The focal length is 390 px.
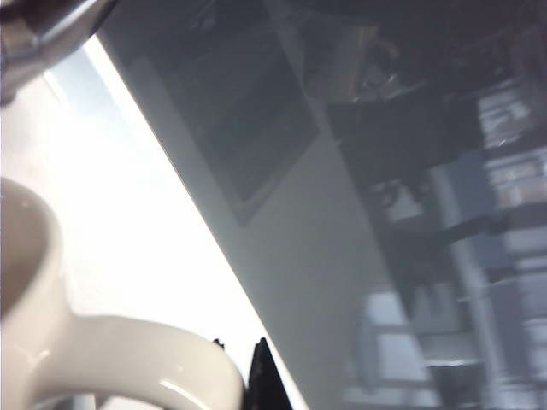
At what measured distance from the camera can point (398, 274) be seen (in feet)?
1.074

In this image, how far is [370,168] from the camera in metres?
0.290

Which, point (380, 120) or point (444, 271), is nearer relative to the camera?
point (380, 120)

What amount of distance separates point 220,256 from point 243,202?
6.8cm

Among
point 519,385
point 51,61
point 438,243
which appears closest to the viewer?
point 51,61

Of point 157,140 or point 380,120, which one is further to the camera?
point 157,140

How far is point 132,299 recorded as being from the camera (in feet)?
1.141

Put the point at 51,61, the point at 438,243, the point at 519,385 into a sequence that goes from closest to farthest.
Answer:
the point at 51,61
the point at 438,243
the point at 519,385

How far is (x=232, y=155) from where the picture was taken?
324mm

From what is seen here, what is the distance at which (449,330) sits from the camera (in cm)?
33.8

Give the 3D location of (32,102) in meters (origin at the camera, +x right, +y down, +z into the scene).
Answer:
(-0.197, -0.082, 0.313)

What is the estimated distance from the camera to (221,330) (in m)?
0.402

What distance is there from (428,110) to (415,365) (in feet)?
0.800

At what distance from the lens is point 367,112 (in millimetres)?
270

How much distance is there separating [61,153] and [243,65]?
169mm

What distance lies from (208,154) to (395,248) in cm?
17.3

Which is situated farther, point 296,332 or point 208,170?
point 296,332

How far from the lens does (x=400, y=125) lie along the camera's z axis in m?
0.268

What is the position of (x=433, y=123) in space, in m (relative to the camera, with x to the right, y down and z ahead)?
(0.103, -0.054, 0.260)

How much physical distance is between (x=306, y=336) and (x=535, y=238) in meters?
0.224

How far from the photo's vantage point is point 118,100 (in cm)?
32.4

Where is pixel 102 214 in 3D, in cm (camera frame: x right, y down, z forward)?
(-15.4, 1.0, 34.0)

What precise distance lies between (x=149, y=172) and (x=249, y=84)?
0.121m
